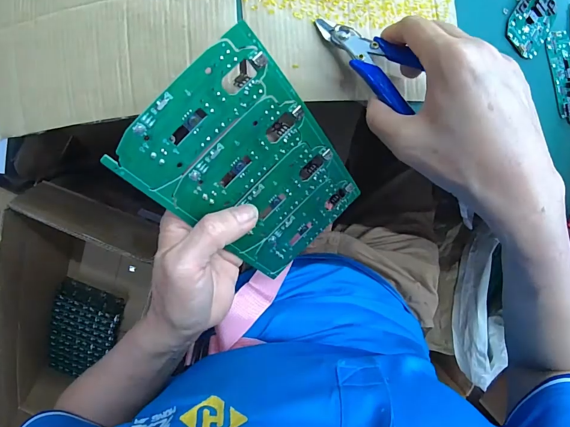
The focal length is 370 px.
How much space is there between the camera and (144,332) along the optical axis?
0.244 m

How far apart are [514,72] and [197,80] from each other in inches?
6.81

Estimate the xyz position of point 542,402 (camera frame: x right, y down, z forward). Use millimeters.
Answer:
(201, 143, 205)

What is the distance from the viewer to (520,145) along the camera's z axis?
0.155 m

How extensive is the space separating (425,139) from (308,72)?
4.15 inches

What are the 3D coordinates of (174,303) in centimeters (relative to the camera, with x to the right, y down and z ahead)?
(-6.9, 5.6, 21.9)

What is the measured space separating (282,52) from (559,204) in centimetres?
20.3

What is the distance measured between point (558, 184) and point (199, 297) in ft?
0.746

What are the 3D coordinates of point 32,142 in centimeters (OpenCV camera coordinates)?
(-47.1, -13.8, 56.8)

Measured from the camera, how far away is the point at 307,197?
28.6cm

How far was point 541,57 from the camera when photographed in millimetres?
272

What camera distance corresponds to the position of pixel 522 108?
0.158m

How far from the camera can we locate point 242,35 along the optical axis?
0.184 metres

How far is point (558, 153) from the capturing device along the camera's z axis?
0.305m

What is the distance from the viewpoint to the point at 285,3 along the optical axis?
0.231m

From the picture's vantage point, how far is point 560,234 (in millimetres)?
170
